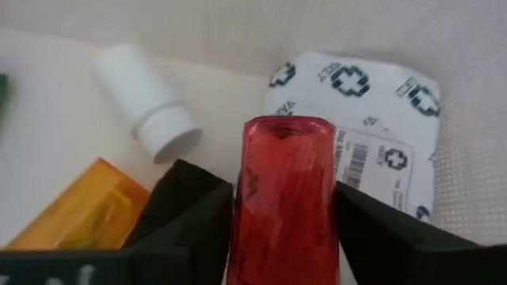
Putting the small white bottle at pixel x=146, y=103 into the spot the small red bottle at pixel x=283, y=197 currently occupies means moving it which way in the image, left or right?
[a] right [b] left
a
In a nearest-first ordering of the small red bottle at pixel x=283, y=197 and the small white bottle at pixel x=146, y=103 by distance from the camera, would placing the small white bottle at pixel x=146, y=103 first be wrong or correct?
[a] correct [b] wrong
b
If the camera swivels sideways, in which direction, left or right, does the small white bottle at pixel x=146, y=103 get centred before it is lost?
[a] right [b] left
b
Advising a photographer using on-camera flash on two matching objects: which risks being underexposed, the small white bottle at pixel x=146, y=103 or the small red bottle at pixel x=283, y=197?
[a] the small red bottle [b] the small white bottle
b
